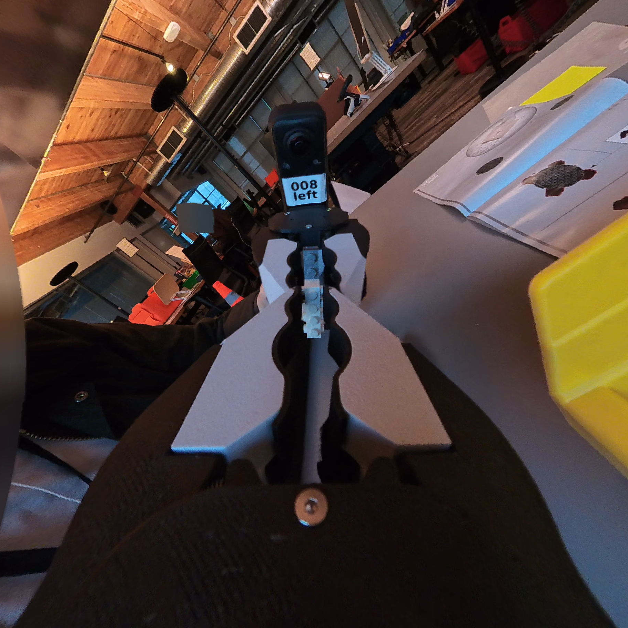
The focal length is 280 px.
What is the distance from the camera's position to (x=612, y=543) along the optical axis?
0.109m

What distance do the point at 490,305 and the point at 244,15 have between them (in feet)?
23.057

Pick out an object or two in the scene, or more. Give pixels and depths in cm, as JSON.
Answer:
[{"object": "grey table", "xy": [433, 269], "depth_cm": 30.2}, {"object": "grey plate", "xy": [312, 265], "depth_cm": 17.5}, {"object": "open instruction booklet", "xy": [558, 168], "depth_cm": 25.9}, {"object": "white lego plate", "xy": [313, 313], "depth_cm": 15.0}]

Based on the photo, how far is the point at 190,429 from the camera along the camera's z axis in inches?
2.68

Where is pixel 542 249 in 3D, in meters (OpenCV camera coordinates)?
(0.182, -0.051, 0.218)

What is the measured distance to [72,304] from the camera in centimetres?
496.9

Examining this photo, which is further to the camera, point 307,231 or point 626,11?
point 626,11

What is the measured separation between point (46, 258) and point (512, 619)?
6.822 m

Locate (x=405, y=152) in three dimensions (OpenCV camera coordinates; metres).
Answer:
(0.967, -1.704, 2.917)

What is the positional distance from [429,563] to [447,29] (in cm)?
515.5

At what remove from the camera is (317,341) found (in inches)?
14.77

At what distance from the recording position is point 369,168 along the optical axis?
1.663 metres

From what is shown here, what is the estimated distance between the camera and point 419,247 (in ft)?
1.147

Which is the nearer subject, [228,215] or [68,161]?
[228,215]

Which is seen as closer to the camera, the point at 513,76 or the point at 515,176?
the point at 515,176

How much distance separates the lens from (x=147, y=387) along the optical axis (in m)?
0.357

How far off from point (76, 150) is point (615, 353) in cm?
633.5

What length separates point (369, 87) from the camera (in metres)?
1.980
